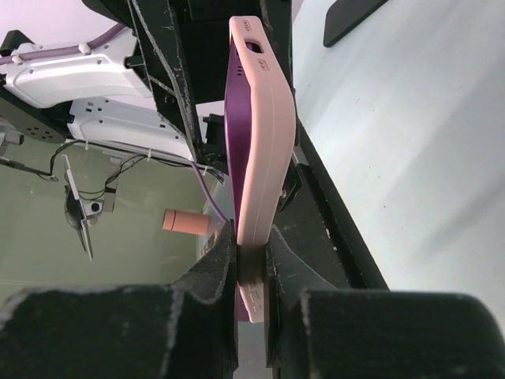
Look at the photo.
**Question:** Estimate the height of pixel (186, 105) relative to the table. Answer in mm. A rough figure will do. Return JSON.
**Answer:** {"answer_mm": 222}

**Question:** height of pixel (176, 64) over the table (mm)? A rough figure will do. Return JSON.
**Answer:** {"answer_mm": 230}

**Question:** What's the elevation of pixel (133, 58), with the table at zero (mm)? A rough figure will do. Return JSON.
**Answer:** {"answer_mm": 266}

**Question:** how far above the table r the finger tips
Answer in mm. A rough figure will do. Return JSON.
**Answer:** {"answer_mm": 180}

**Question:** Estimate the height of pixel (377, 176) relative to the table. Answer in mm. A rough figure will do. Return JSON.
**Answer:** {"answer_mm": 0}

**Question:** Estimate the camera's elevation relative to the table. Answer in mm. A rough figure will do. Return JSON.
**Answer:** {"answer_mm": 236}

